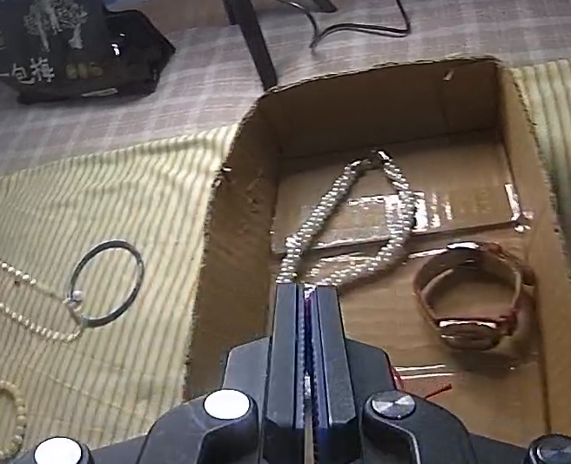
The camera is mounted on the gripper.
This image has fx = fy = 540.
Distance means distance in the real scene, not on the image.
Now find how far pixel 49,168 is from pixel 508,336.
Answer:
approximately 17.3 inches
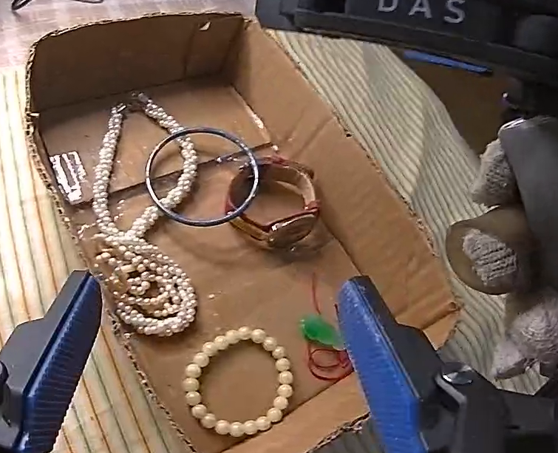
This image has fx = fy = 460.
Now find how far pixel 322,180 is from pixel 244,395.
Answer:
approximately 5.9 inches
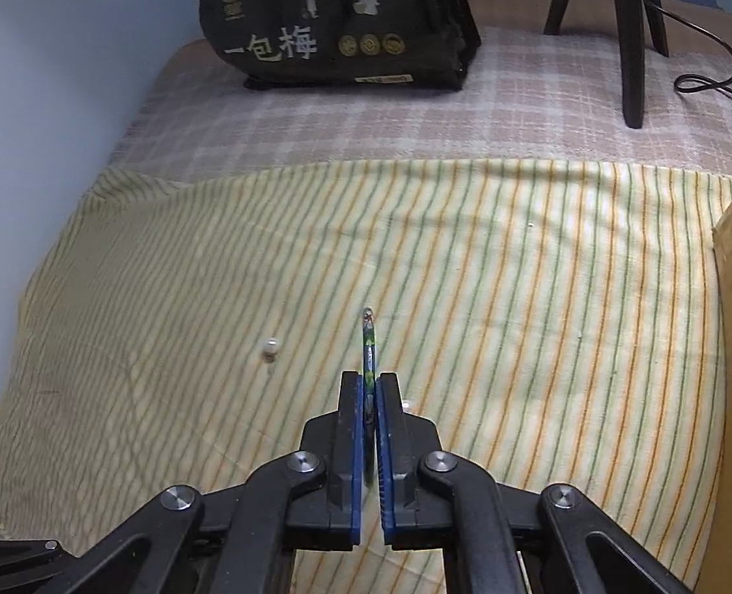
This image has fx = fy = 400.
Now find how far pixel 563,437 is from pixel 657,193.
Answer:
approximately 5.6 inches
